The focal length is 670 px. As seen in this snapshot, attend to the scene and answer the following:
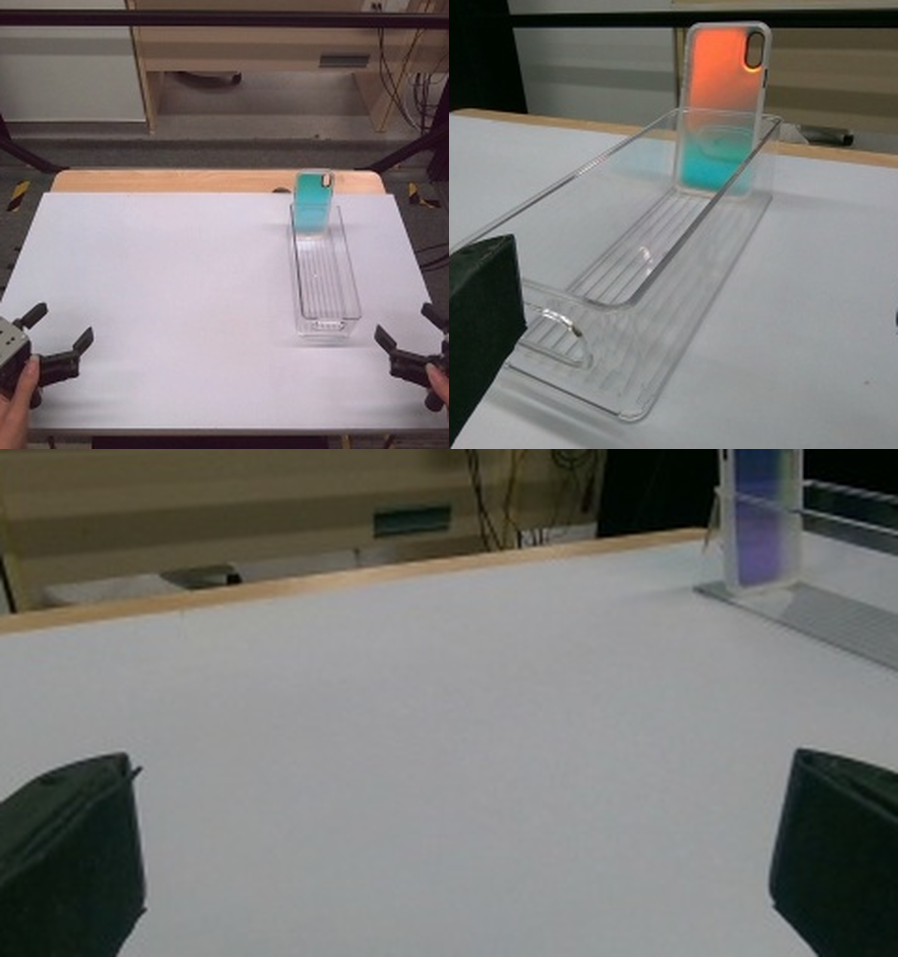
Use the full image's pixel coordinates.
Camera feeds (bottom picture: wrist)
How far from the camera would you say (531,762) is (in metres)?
0.294

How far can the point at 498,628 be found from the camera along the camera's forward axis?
0.431 meters

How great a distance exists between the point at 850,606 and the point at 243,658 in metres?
0.399

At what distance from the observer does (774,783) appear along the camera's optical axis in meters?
0.293

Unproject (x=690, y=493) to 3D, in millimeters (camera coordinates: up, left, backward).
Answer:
(445, -508, -1491)

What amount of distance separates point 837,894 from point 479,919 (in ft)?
0.454

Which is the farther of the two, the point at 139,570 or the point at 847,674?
the point at 139,570

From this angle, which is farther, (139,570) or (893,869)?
(139,570)

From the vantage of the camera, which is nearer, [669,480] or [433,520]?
[669,480]

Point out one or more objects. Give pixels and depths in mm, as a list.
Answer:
- phone case [761,474]: 500 mm

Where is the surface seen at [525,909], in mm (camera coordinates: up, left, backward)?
(-67, -24, -216)

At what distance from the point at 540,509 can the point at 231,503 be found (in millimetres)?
836

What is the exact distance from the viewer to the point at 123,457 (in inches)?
50.42

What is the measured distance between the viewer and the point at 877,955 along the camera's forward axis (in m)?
0.081

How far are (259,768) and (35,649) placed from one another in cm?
18.8

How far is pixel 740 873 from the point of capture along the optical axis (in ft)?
0.791

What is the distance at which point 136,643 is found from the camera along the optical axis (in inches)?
14.87

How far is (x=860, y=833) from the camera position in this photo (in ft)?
0.271
